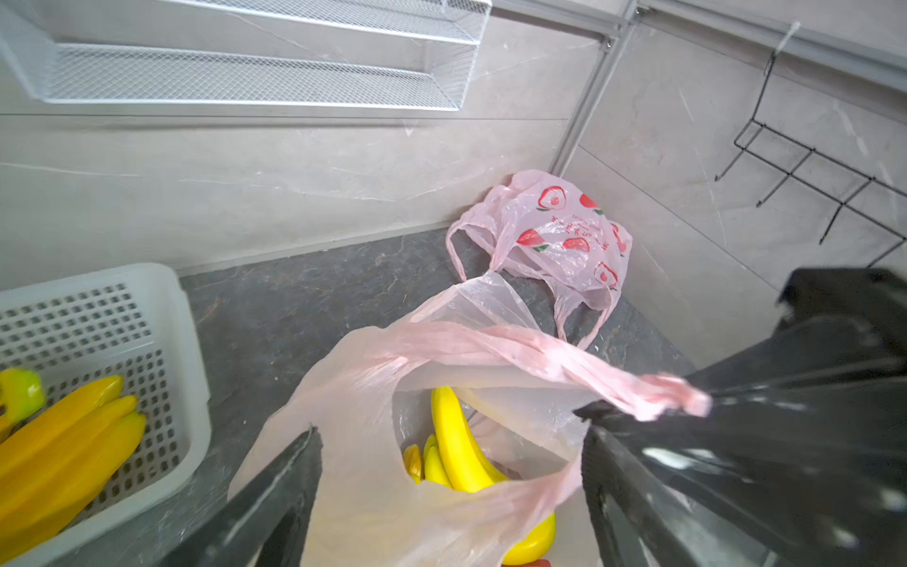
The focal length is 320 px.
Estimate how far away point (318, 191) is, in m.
0.569
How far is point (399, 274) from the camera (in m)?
0.611
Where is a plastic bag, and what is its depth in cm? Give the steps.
Location: (543, 229)
Edges: (474, 206), (620, 293)
Size in the image = sqrt((620 - 474)^2 + (293 - 206)^2) = 170 px
Actual size: about 35.1 cm
Distance from the camera = focal length * actual size / size in the image = 320 * 35.1 / 170 = 66.1 cm
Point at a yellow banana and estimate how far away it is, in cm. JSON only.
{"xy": [80, 487], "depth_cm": 27.9}
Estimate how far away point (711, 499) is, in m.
0.101
